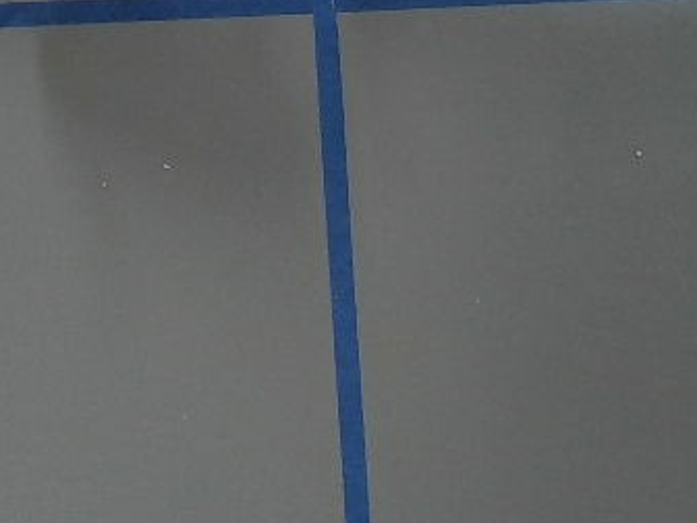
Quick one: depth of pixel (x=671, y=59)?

419 millimetres

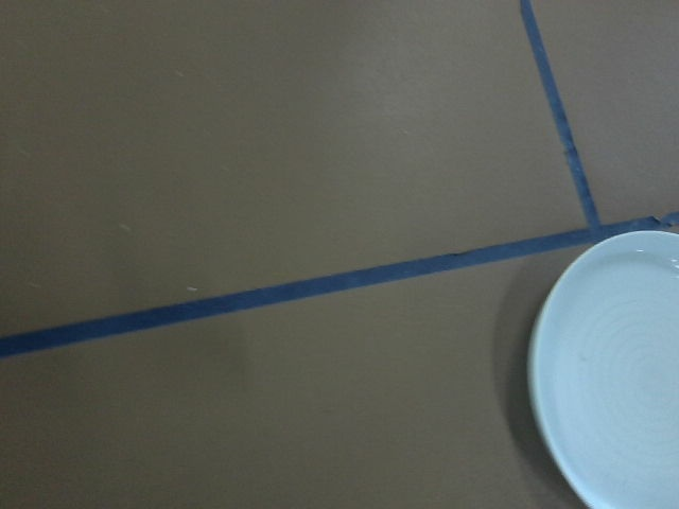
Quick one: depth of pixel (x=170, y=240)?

282 millimetres

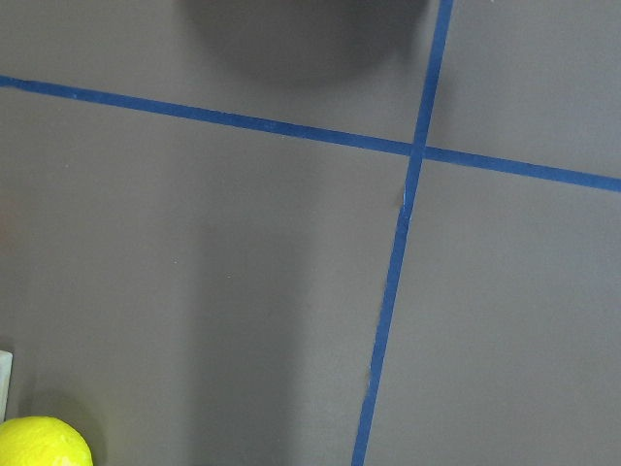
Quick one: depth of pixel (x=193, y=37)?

369 millimetres

